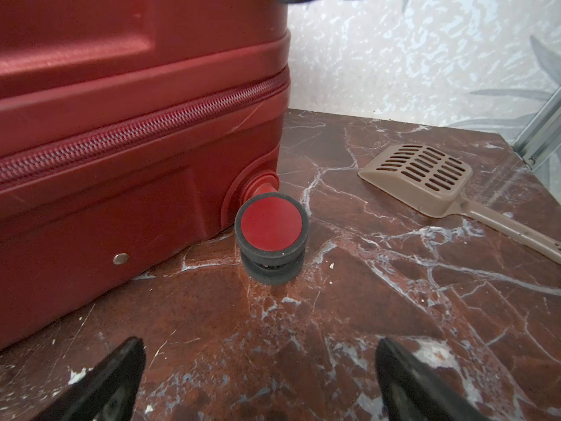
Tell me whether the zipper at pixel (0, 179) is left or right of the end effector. Left.
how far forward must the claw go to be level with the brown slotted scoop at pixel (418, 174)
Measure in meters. 0.186 m.
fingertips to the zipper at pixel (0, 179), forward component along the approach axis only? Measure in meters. 0.019 m.
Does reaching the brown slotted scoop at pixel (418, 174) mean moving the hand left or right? Right.
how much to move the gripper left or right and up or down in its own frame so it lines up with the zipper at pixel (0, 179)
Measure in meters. Left: 0.096 m, up: 0.059 m.
